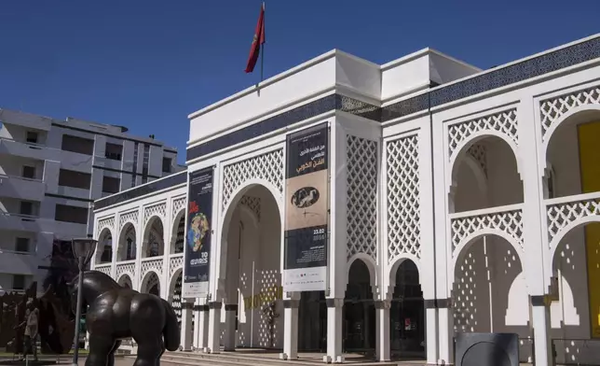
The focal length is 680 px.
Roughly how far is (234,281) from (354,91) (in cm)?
778

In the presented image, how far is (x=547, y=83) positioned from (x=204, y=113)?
34.0 ft

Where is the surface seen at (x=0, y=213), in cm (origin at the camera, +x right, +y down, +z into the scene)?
(-1518, 153, 3434)

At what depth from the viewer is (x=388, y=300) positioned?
14891 millimetres

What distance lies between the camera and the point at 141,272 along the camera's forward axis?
77.7ft

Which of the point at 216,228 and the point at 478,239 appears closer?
the point at 478,239

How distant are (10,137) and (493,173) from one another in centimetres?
2880

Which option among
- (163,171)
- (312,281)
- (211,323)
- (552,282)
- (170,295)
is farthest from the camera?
(163,171)

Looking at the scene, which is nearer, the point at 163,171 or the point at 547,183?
the point at 547,183

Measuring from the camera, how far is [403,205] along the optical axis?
1490 centimetres

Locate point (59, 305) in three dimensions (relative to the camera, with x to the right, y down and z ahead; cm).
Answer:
(-333, 169, 937)

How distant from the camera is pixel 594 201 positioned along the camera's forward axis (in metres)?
11.7

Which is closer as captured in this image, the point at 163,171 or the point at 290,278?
the point at 290,278

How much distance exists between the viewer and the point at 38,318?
9523 millimetres

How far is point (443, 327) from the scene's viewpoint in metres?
13.6

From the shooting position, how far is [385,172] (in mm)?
15477

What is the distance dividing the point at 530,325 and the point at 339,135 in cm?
570

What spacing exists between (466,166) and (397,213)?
2327 mm

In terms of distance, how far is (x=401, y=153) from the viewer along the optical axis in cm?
1527

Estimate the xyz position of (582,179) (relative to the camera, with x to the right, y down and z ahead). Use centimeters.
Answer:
(590, -7, 1414)

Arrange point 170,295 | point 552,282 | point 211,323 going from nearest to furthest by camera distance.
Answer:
point 552,282 → point 211,323 → point 170,295

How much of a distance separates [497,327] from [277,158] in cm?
649

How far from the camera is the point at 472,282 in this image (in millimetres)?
15438
